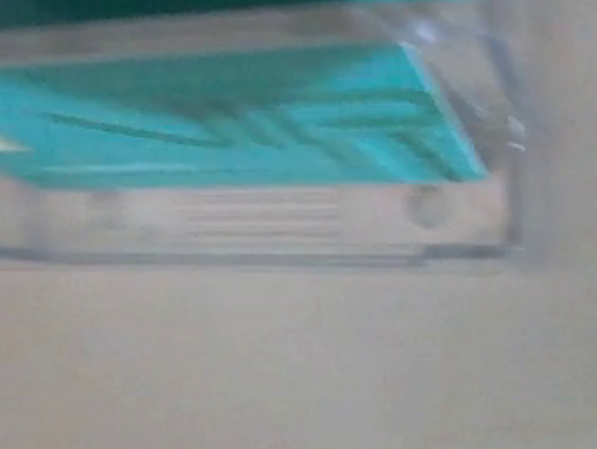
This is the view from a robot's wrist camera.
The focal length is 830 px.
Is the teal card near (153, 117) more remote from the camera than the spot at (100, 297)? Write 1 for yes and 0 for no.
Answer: 0
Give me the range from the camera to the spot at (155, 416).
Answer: Approx. 0.17 m.
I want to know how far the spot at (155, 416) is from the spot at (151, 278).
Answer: Approx. 0.03 m.
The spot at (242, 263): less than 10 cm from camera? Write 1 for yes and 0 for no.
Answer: 0
